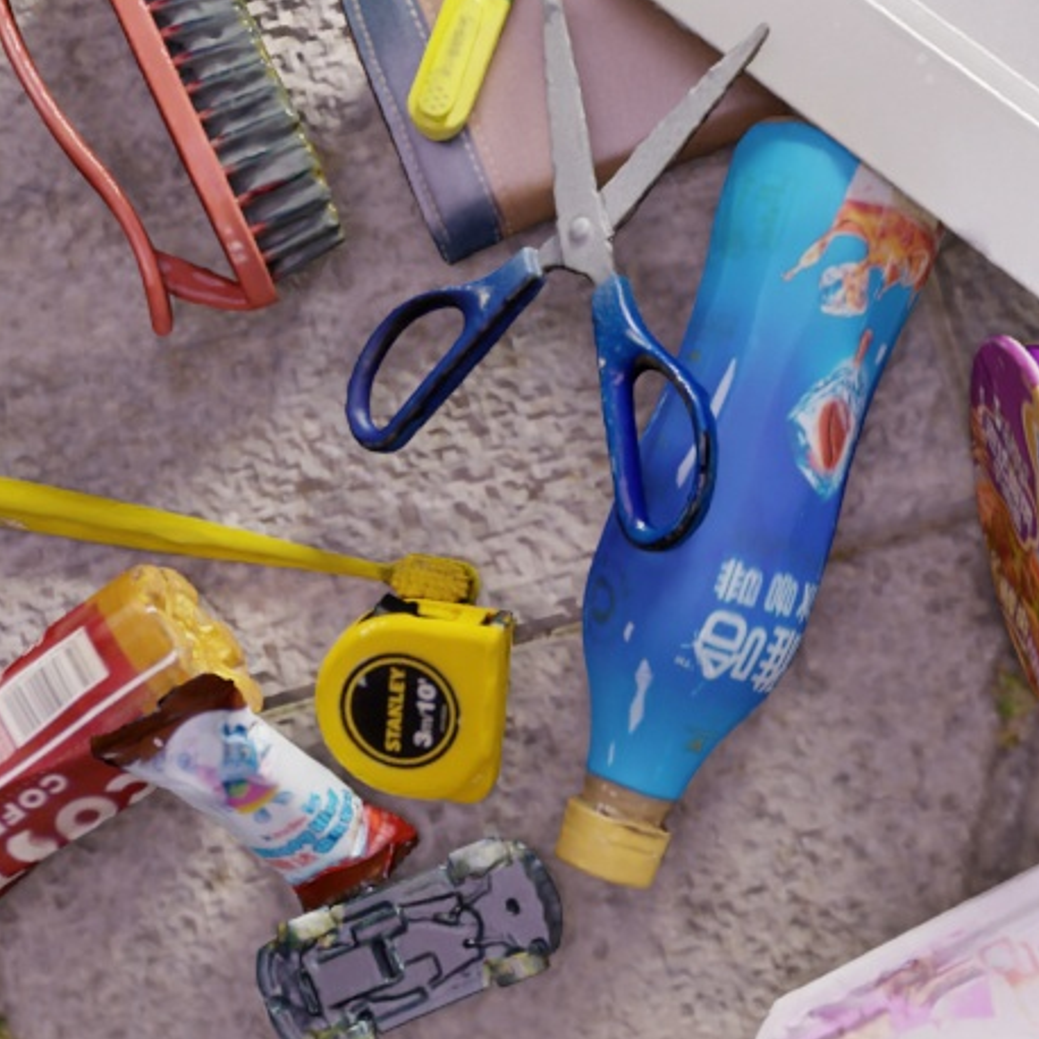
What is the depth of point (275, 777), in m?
0.577
